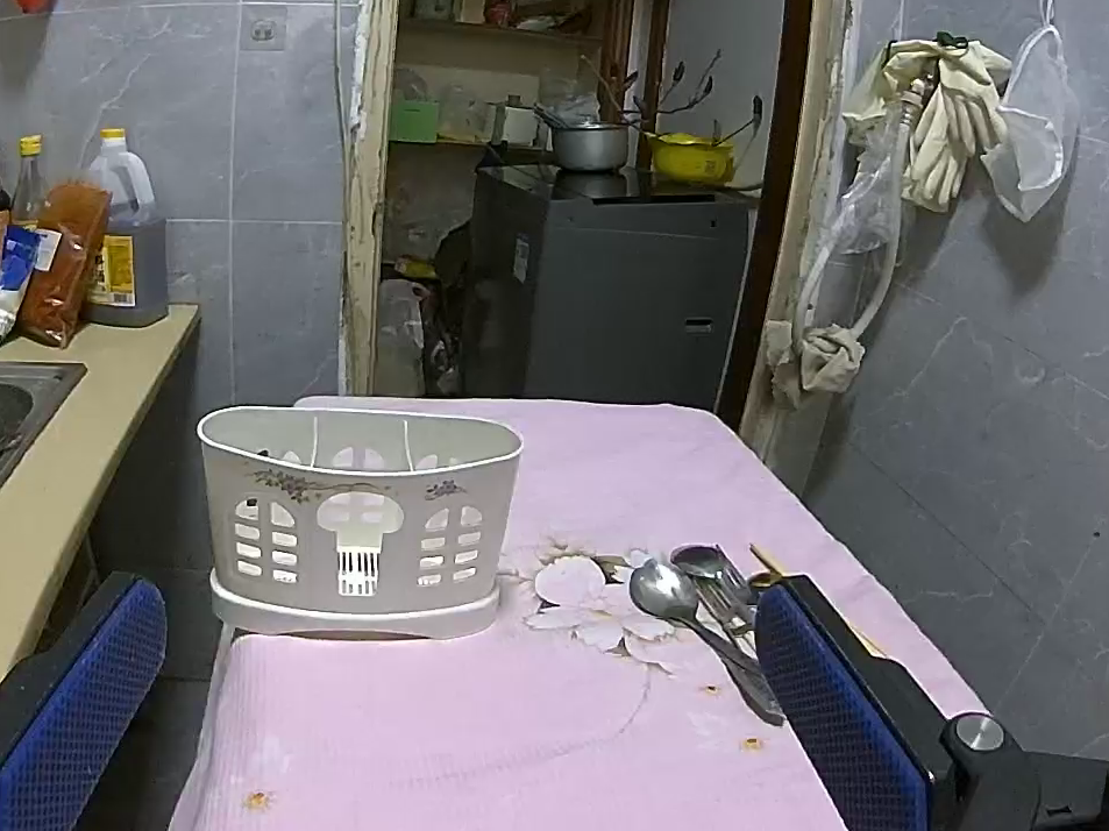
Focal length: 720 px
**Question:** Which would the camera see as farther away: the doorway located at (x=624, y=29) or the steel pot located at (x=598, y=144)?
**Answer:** The doorway

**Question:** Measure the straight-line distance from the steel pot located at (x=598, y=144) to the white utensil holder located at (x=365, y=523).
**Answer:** Approximately 1.44m

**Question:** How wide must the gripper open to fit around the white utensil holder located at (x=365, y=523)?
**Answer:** Approximately 0.17m

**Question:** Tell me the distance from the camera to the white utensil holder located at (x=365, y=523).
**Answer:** Approximately 0.39m

